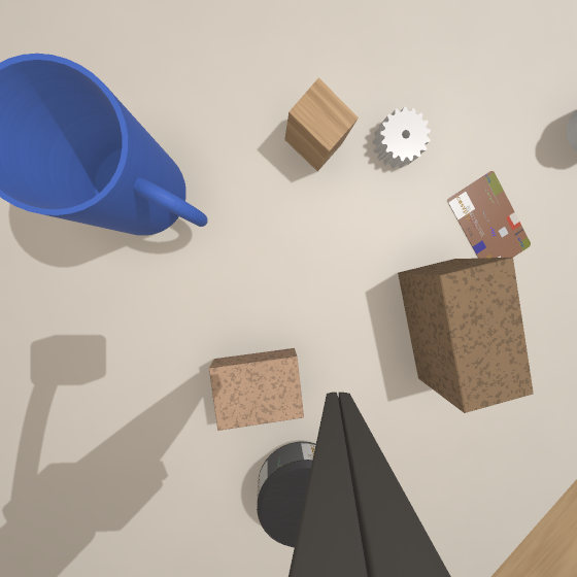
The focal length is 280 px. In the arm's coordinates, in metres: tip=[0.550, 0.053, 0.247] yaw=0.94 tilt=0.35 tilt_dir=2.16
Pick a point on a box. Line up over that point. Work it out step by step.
Box: pixel (256, 388)
Where the gripper would land: (296, 323)
Error right in the image: about -0.039 m
Error up in the image: about -0.051 m
Image right, in the arm's axes = (cos(yaw), sin(yaw)) = (cos(0.94), sin(0.94)) = (0.590, 0.808)
Image up, in the arm's axes = (-sin(yaw), cos(yaw)) = (-0.808, 0.590)
Move = error right * image right + error up * image up = -0.039 * (0.590, 0.808) + (-0.051) * (-0.808, 0.590) = (0.018, -0.062) m
New position = tip + move = (0.550, 0.053) + (0.018, -0.062) = (0.568, -0.009) m
Length of the move = sqrt(0.018^2 + (-0.062)^2) = 0.065 m
Lined up already (within 0.02 m)? 0.065 >= 0.02, so no
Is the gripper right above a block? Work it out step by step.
Block: pixel (318, 125)
Where the gripper would land: (296, 323)
Error right in the image: about 0.015 m
Error up in the image: about 0.161 m
Image right, in the arm's axes = (cos(yaw), sin(yaw)) = (cos(0.94), sin(0.94)) = (0.590, 0.808)
Image up, in the arm's axes = (-sin(yaw), cos(yaw)) = (-0.808, 0.590)
Move = error right * image right + error up * image up = 0.015 * (0.590, 0.808) + 0.161 * (-0.808, 0.590) = (-0.121, 0.107) m
New position = tip + move = (0.550, 0.053) + (-0.121, 0.107) = (0.429, 0.160) m
Length of the move = sqrt((-0.121)^2 + 0.107^2) = 0.162 m
Lined up (within 0.02 m)? 0.162 >= 0.02, so no
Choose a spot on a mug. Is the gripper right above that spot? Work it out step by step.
Mug: pixel (82, 151)
Where the gripper would land: (296, 323)
Error right in the image: about -0.166 m
Error up in the image: about 0.148 m
Image right, in the arm's axes = (cos(yaw), sin(yaw)) = (cos(0.94), sin(0.94)) = (0.590, 0.808)
Image up, in the arm's axes = (-sin(yaw), cos(yaw)) = (-0.808, 0.590)
Move = error right * image right + error up * image up = -0.166 * (0.590, 0.808) + 0.148 * (-0.808, 0.590) = (-0.218, -0.047) m
New position = tip + move = (0.550, 0.053) + (-0.218, -0.047) = (0.332, 0.006) m
Length of the move = sqrt((-0.218)^2 + (-0.047)^2) = 0.223 m
Lined up (within 0.02 m)? 0.223 >= 0.02, so no
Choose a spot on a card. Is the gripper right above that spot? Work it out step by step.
Card: pixel (488, 218)
Where the gripper would land: (296, 323)
Error right in the image: about 0.192 m
Error up in the image: about 0.096 m
Image right, in the arm's axes = (cos(yaw), sin(yaw)) = (cos(0.94), sin(0.94)) = (0.590, 0.808)
Image up, in the arm's axes = (-sin(yaw), cos(yaw)) = (-0.808, 0.590)
Move = error right * image right + error up * image up = 0.192 * (0.590, 0.808) + 0.096 * (-0.808, 0.590) = (0.036, 0.212) m
New position = tip + move = (0.550, 0.053) + (0.036, 0.212) = (0.586, 0.265) m
Length of the move = sqrt(0.036^2 + 0.212^2) = 0.215 m
Lined up (within 0.02 m)? 0.215 >= 0.02, so no
